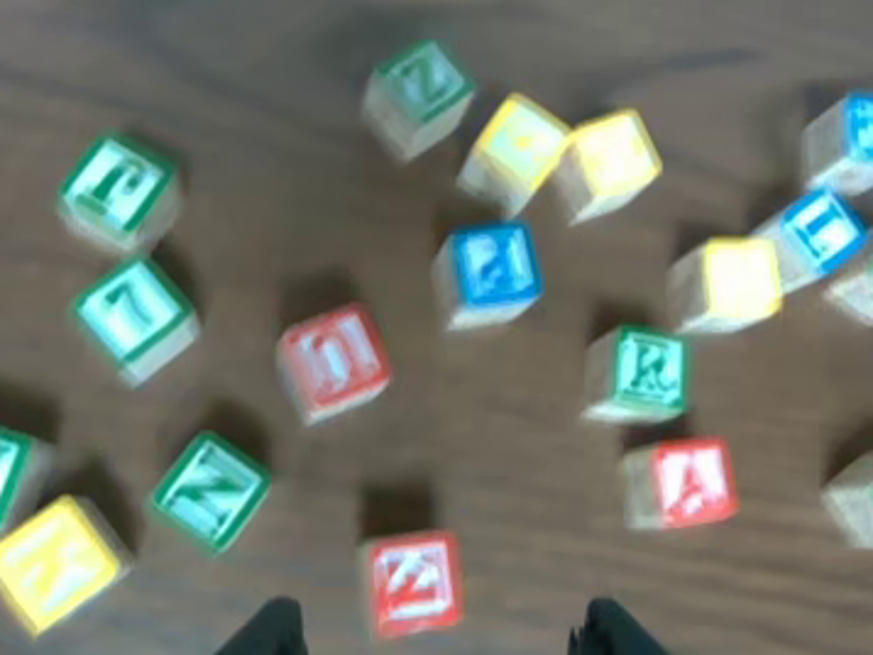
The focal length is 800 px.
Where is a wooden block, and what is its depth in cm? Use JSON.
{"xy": [859, 133], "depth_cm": 34.3}
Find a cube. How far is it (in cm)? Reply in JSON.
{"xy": [419, 91], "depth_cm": 30.6}
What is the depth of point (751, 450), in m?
0.34
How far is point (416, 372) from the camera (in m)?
0.31
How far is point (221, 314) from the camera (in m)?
0.30
